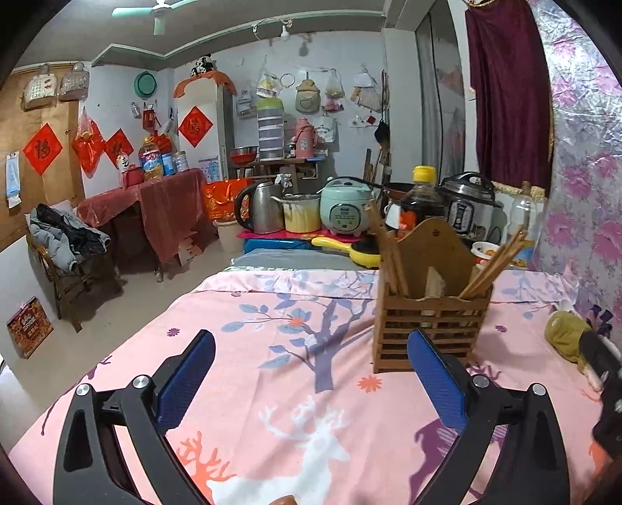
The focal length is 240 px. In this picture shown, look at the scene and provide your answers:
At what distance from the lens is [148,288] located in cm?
151.8

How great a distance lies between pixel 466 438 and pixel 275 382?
271 millimetres

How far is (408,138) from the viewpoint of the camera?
1845 millimetres

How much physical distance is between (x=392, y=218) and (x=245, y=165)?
159.3 cm

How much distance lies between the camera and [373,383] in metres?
0.274

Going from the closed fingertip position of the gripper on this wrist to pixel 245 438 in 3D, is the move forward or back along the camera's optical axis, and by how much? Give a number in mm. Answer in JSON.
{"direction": "forward", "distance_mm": 65}

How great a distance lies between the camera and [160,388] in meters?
0.062

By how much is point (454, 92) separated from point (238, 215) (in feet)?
7.535

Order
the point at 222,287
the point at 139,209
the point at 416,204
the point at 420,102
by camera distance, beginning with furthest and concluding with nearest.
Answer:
the point at 420,102
the point at 139,209
the point at 222,287
the point at 416,204

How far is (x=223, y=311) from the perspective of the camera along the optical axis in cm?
43.7

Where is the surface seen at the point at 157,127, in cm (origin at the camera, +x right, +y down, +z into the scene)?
(-184.0, -162.6, 205.6)

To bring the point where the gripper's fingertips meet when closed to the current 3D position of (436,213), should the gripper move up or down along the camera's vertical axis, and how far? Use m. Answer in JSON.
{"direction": "up", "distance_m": 0.107}

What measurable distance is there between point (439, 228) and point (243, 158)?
78.25 inches

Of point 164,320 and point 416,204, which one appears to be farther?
point 164,320

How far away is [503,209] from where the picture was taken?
75.1 cm

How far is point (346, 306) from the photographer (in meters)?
0.451

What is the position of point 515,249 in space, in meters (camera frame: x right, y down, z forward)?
(0.220, -0.016, 0.189)

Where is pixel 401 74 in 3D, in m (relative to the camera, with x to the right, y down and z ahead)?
(0.816, -1.737, 1.552)

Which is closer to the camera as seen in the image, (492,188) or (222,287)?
(222,287)

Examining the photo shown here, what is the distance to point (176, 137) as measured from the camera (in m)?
2.171

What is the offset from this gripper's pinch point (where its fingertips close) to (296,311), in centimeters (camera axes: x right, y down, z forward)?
(-2.9, 5.3, 31.0)

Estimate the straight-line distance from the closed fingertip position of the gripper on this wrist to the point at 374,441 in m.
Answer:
0.174

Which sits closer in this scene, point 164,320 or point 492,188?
point 164,320

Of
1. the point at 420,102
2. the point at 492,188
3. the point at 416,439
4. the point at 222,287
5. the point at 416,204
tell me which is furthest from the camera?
the point at 420,102

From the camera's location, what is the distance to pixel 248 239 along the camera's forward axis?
0.988 meters

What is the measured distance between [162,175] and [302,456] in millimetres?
1871

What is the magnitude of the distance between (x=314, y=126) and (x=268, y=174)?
2.172ft
